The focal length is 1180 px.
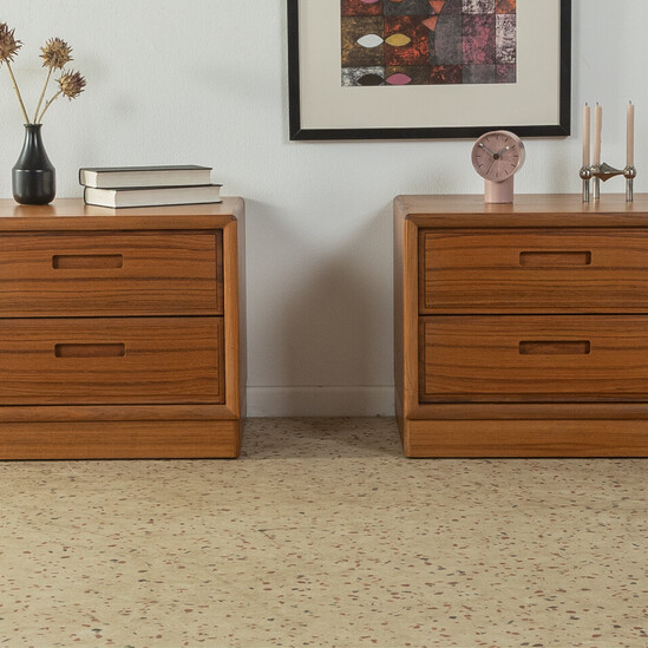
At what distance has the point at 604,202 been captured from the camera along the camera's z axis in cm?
297

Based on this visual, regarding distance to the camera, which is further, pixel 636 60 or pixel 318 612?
pixel 636 60

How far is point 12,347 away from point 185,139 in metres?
0.77

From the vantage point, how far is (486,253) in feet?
9.17

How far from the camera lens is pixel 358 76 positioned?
316cm

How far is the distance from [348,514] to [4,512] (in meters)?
0.73

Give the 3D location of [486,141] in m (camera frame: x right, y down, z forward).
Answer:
(0.42, -0.47, 2.99)

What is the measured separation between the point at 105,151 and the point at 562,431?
1.42 metres

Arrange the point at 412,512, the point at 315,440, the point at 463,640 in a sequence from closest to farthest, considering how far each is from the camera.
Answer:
1. the point at 463,640
2. the point at 412,512
3. the point at 315,440

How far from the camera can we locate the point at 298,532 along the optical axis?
2351 millimetres

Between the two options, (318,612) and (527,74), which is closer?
(318,612)

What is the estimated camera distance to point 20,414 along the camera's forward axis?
9.28 ft

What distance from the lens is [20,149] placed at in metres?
3.19

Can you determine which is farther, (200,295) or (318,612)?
(200,295)

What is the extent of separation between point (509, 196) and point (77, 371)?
1.16 meters

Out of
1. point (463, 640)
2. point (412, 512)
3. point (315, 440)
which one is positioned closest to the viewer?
point (463, 640)

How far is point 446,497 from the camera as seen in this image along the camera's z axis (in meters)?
2.57

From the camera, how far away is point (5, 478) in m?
2.72

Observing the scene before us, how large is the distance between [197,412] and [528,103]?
4.02 feet

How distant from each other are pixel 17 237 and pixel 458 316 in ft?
3.49

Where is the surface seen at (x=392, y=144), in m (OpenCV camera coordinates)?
(0.19, -0.49, 3.20)

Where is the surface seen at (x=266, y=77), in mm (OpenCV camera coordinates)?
(-157, -668, 3166)

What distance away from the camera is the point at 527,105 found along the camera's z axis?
317cm
